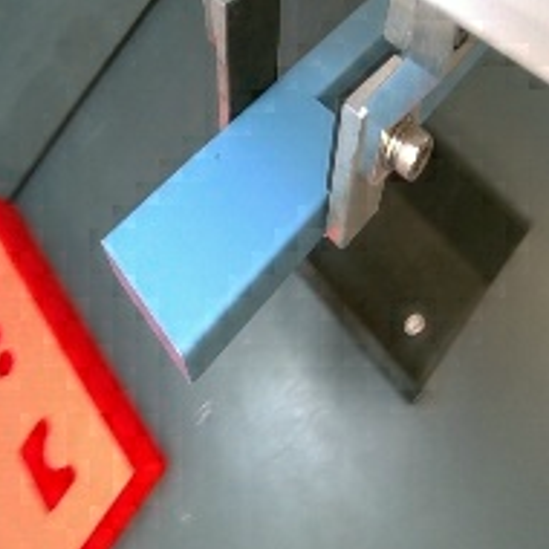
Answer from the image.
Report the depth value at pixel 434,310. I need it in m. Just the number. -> 0.293
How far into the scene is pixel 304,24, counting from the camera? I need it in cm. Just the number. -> 35.8
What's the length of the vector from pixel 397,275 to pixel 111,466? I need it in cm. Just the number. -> 20.6
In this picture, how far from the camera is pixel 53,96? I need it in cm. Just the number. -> 38.4
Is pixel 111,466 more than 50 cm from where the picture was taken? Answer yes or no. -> No.
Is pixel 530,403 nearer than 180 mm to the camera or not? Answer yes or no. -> No.
